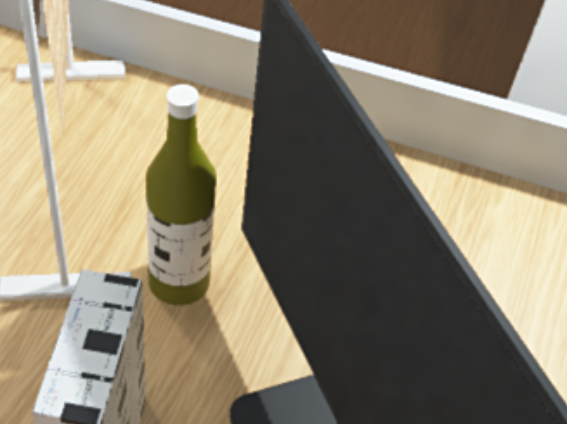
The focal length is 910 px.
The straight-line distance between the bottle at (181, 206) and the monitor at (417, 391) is 337 millimetres.
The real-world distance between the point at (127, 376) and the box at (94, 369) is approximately 75 millimetres.
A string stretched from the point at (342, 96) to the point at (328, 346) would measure 273 millimetres.
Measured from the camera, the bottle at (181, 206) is 942 millimetres away.
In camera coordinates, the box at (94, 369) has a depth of 757 millimetres.
